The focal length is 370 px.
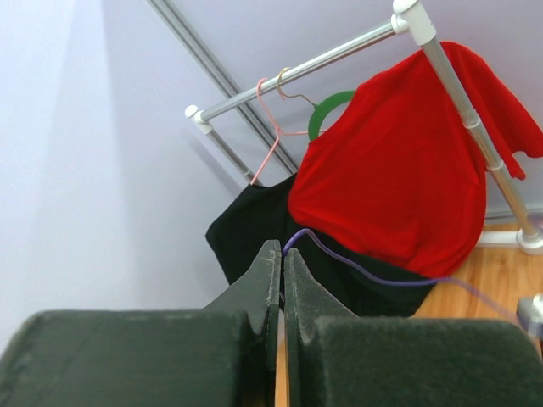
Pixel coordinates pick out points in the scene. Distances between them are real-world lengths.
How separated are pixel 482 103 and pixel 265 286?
24.75 inches

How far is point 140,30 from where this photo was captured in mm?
779

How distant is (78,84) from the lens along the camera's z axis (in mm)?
678

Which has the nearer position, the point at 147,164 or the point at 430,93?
the point at 430,93

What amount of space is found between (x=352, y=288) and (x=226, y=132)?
18.64 inches

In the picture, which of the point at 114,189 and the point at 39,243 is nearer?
the point at 39,243

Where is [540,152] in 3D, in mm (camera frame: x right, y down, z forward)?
(469, -90, 617)

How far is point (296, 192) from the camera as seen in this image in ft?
2.303

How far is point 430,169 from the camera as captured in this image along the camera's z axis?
26.96 inches

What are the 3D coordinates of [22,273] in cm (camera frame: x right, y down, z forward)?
(-39.0, 11.0, 58.1)

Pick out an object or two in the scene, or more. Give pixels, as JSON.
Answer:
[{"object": "cable", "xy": [389, 282]}]

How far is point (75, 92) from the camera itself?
26.45 inches

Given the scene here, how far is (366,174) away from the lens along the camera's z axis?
27.19 inches

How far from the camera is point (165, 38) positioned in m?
0.820

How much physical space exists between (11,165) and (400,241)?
74.1 cm

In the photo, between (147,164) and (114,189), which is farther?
(147,164)

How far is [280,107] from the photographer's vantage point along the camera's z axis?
35.63 inches

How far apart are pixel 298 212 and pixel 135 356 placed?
2.276 feet
